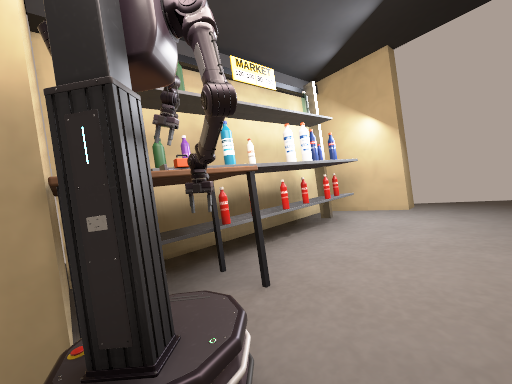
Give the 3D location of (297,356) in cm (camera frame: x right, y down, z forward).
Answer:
(15.3, 60.6, 84.0)

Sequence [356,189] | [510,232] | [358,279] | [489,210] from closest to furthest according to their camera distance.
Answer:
[358,279], [510,232], [489,210], [356,189]

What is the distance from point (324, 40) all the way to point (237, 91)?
52.51 inches

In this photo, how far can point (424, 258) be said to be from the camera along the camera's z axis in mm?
1555

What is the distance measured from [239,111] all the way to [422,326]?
2.281 meters

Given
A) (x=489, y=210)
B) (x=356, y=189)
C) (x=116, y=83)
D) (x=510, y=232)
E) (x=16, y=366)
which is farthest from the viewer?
(x=356, y=189)

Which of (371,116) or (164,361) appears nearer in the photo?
(164,361)

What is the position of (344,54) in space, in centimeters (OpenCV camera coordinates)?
(133.7, -207.8, 344.8)

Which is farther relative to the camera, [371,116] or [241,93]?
[371,116]

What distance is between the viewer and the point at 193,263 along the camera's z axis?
2.209 metres

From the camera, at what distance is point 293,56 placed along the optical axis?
10.844 feet

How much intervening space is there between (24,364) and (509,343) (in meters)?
1.632

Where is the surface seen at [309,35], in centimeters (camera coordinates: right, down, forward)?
(67.5, -197.5, 287.9)

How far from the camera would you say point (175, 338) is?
605 millimetres

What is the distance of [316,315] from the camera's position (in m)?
1.078

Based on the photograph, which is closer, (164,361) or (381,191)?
(164,361)

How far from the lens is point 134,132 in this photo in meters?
0.555

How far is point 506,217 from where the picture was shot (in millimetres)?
2262

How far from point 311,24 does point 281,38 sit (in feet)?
1.247

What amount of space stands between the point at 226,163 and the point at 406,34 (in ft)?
10.440

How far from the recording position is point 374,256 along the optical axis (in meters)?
1.722

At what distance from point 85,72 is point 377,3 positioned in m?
3.174

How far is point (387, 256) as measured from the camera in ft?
5.530
